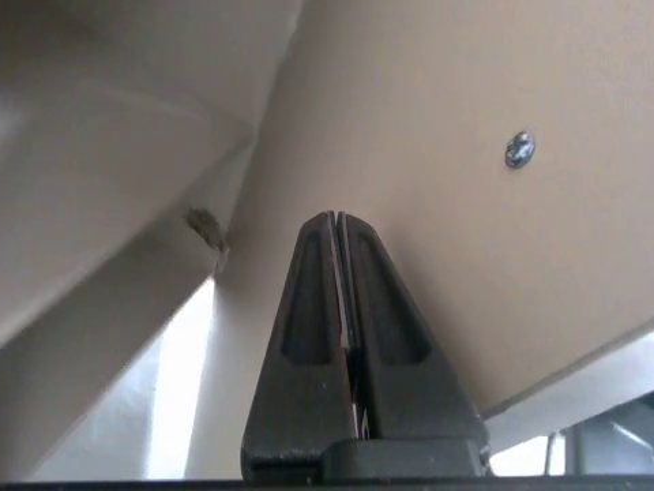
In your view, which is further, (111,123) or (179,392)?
(179,392)

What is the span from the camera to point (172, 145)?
0.414m

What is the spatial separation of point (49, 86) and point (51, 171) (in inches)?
3.92

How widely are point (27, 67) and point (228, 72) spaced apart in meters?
0.178

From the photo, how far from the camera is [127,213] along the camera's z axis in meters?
0.350

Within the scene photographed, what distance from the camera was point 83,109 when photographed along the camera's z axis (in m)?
0.386

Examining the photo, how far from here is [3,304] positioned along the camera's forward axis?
27.4 cm

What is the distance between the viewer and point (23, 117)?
0.350 m

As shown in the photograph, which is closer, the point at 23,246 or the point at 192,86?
the point at 23,246

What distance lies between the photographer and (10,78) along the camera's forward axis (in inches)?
14.44

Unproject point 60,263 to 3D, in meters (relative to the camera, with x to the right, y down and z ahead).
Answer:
(-0.186, 0.013, 0.300)

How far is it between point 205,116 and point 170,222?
7.71 inches

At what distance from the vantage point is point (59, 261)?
0.987ft

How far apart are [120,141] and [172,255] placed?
276 millimetres

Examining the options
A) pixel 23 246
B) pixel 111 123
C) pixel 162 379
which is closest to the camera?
pixel 23 246

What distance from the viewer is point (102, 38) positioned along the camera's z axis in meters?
0.448

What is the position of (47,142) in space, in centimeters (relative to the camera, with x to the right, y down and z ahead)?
(-22.7, -8.3, 34.8)

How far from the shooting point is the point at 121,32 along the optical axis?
442 millimetres

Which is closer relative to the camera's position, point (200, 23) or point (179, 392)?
point (200, 23)

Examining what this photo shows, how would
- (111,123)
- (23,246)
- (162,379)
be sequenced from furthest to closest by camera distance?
(162,379) > (111,123) > (23,246)

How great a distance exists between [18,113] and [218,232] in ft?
0.912

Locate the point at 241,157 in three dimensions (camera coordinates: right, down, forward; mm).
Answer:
(-97, -99, 500)

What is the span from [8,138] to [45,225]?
86mm
